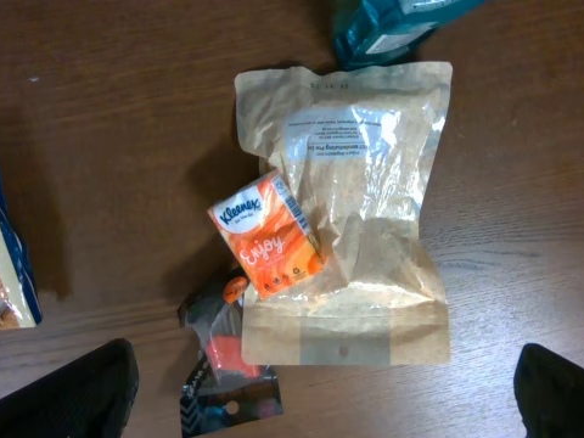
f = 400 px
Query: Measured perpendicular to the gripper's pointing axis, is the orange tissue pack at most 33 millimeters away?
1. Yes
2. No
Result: 2. No
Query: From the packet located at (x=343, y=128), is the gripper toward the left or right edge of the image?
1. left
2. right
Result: 1. left
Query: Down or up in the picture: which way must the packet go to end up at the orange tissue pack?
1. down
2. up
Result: 1. down
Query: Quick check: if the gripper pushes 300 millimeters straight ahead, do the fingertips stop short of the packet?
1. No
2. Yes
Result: 1. No
